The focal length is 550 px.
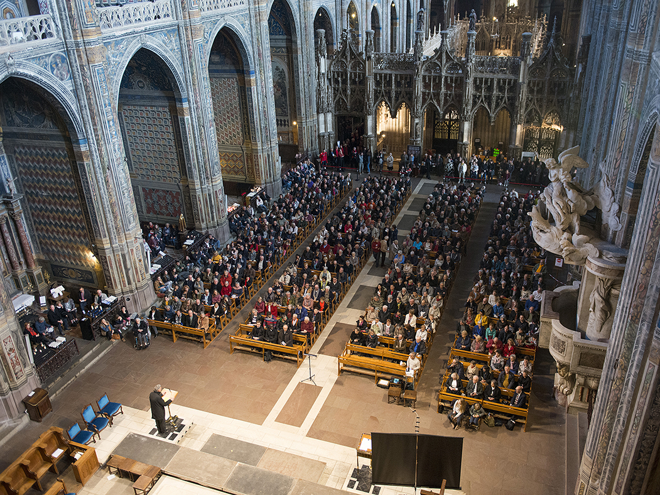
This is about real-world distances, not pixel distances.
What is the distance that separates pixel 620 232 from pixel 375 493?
803 centimetres

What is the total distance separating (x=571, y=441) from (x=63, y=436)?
535 inches

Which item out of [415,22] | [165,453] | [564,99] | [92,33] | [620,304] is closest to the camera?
[620,304]

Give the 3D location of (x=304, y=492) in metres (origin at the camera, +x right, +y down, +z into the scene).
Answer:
(-0.60, 5.87, 13.28)

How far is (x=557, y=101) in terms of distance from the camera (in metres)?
29.1

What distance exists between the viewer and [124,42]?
1898 cm

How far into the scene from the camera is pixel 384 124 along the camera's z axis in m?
35.9

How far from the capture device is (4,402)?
15.7 m

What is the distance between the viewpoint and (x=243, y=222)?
86.3 feet

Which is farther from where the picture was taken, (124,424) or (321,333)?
(321,333)

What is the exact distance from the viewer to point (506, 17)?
46.2m

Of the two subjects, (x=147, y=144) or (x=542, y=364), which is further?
(x=147, y=144)

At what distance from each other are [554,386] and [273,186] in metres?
18.5

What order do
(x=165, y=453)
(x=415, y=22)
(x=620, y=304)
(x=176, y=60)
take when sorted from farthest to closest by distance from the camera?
(x=415, y=22), (x=176, y=60), (x=165, y=453), (x=620, y=304)

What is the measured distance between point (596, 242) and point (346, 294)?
1172 centimetres

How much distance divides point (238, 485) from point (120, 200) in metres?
10.8

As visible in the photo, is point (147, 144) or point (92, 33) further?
point (147, 144)

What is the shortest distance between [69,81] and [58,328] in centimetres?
838

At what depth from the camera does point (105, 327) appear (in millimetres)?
19210

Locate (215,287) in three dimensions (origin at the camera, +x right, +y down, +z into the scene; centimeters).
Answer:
(-428, 149, 2080)

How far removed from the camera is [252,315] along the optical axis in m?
19.0

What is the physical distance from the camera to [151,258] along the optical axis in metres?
23.1

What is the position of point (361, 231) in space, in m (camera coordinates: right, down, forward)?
(1.36, -0.70, 24.03)
